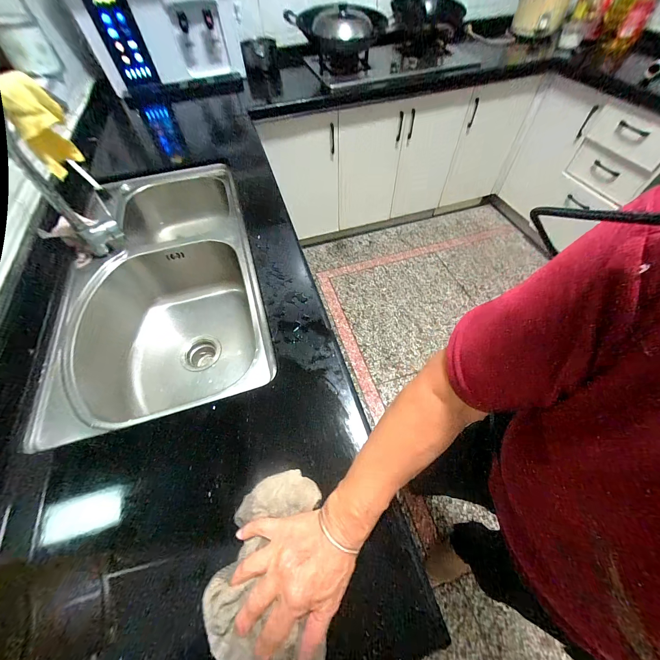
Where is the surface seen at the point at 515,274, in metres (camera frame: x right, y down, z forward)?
(1.048, -0.315, 1.593)

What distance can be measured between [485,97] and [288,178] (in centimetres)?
100.9

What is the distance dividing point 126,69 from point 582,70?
81.57 inches

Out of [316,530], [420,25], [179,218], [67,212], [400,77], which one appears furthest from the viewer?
[420,25]

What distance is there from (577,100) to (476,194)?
1.933 feet

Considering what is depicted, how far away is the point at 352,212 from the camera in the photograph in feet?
5.620

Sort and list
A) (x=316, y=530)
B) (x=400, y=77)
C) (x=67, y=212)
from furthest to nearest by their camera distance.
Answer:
(x=400, y=77) > (x=67, y=212) > (x=316, y=530)

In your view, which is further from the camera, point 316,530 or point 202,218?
point 202,218

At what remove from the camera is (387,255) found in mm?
1750

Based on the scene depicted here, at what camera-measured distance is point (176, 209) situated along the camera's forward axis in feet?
3.085

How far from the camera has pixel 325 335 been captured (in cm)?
54.2

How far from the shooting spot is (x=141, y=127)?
122.6cm

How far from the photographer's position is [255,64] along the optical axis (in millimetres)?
1239

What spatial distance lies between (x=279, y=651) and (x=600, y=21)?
90.86 inches

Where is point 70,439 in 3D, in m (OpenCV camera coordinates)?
(-0.424, 0.179, 0.463)

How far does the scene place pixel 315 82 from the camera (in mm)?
1396

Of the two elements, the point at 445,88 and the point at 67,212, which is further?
the point at 445,88

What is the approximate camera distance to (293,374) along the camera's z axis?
19.59 inches

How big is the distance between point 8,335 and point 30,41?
98.3 centimetres

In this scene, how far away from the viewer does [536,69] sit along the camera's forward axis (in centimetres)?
130.9

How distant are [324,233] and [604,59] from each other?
5.187 ft

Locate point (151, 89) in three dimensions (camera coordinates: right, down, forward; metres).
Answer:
(-0.778, -1.051, 1.234)
